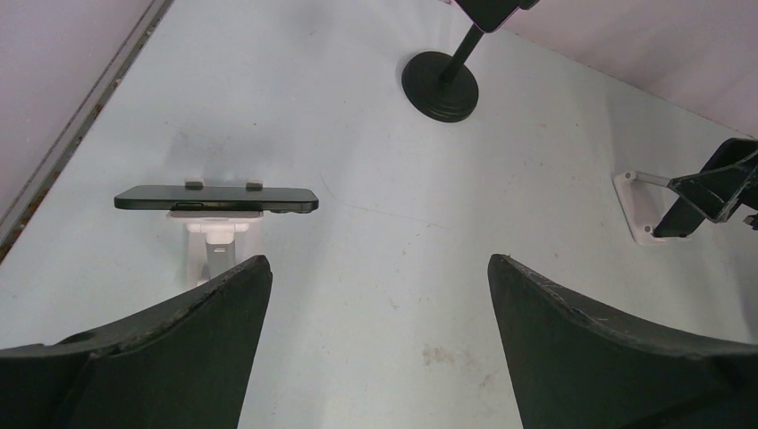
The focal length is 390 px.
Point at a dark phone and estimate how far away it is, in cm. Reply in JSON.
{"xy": [148, 197], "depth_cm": 27.7}
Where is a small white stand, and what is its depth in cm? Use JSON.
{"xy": [640, 209], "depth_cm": 56.4}
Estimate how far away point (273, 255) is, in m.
0.388
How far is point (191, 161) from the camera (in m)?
0.399
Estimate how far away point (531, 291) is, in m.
0.105
